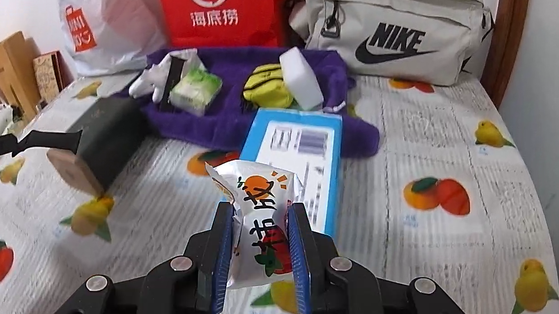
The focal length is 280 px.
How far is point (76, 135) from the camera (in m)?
0.232
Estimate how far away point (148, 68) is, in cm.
45.7
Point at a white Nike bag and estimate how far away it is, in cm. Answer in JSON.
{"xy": [392, 25], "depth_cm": 38.2}
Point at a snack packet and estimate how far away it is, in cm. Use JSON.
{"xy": [261, 192], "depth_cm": 12.1}
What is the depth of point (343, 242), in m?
0.234
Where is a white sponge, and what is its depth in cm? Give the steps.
Location: (299, 78)
Endpoints: (287, 87), (314, 74)
Size in pixels = sqrt((314 - 287)^2 + (87 - 74)^2) = 30 px
Real size ≈ 3.7 cm
Distance = focal length * real size / size in pixels = 280 * 3.7 / 30 = 34.5 cm
